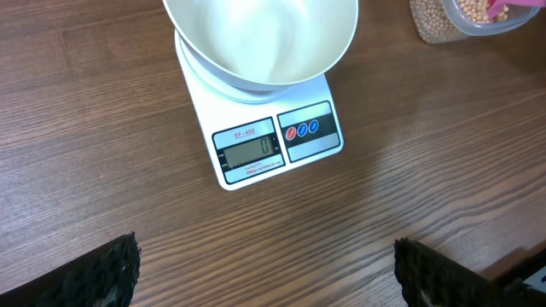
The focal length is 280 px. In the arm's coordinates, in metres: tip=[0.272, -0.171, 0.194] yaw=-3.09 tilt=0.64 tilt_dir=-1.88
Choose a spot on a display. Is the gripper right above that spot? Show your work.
Display: pixel (245, 153)
Where the gripper would land: (222, 212)
Offset right in the image: about 0.020 m
Offset up in the image: about 0.061 m
Image right, in the arm's axes = (cos(yaw), sin(yaw)) = (cos(-3.09), sin(-3.09)) = (-0.999, -0.052)
Image up, in the arm's axes = (-sin(yaw), cos(yaw)) = (0.052, -0.999)
Move = offset right * image right + offset up * image up = 0.020 * (-0.999, -0.052) + 0.061 * (0.052, -0.999) = (-0.017, -0.062) m
Goal = tip + move = (0.272, -0.171) + (-0.017, -0.062) = (0.255, -0.233) m
Length of the move = sqrt((-0.017)^2 + (-0.062)^2) = 0.064 m
Lined up (within 0.02 m)? 0.064 >= 0.02, so no
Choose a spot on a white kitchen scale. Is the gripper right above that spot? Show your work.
White kitchen scale: pixel (271, 130)
Where the gripper would land: (222, 212)
Offset right in the image: about 0.048 m
Offset up in the image: about 0.087 m
Image right, in the arm's axes = (cos(yaw), sin(yaw)) = (cos(-3.09), sin(-3.09)) = (-0.999, -0.052)
Image up, in the arm's axes = (-sin(yaw), cos(yaw)) = (0.052, -0.999)
Move = offset right * image right + offset up * image up = 0.048 * (-0.999, -0.052) + 0.087 * (0.052, -0.999) = (-0.043, -0.089) m
Goal = tip + move = (0.272, -0.171) + (-0.043, -0.089) = (0.229, -0.260) m
Length of the move = sqrt((-0.043)^2 + (-0.089)^2) = 0.099 m
Lined up (within 0.02 m)? 0.099 >= 0.02, so no
